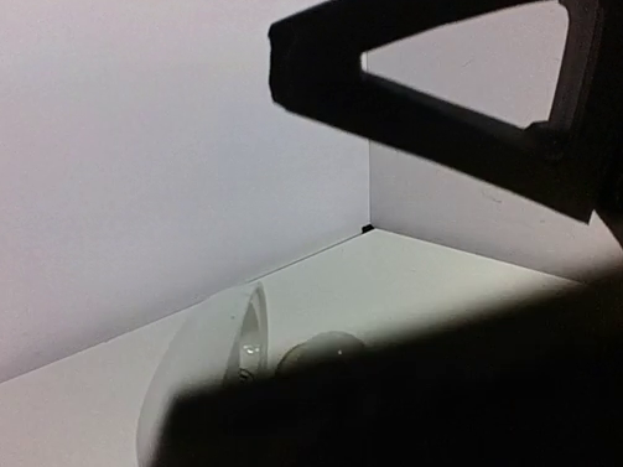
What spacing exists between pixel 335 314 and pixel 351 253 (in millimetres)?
234

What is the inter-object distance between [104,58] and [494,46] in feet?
2.161

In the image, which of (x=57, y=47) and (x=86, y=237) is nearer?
(x=57, y=47)

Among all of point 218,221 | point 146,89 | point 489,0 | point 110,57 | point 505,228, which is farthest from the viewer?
point 505,228

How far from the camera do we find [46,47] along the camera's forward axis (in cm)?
44.7

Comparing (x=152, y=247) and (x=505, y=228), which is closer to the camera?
(x=152, y=247)

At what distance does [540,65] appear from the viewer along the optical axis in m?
0.626

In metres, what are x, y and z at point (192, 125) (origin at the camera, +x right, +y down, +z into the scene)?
(-0.189, -0.170, 0.637)

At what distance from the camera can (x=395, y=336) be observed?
1.811 feet

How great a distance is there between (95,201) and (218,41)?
318 millimetres

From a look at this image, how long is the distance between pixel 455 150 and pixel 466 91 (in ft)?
2.535

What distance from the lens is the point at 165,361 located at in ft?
1.719

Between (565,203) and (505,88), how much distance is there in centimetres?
72.3

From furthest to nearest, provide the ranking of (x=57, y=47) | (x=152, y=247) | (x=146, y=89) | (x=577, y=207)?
1. (x=152, y=247)
2. (x=146, y=89)
3. (x=57, y=47)
4. (x=577, y=207)

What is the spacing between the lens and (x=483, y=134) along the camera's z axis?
7.3cm

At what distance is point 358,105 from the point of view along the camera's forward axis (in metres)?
0.069

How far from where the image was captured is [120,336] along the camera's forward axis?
0.586 metres

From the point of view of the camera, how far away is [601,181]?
0.261ft

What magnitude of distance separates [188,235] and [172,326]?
0.501ft

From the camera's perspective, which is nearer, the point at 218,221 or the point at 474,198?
the point at 218,221

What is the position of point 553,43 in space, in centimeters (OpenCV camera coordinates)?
(41.6, -33.0, 59.7)

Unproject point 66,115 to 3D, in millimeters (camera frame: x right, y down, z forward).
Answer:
(-333, -158, 491)

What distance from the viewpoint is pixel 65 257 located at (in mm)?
531
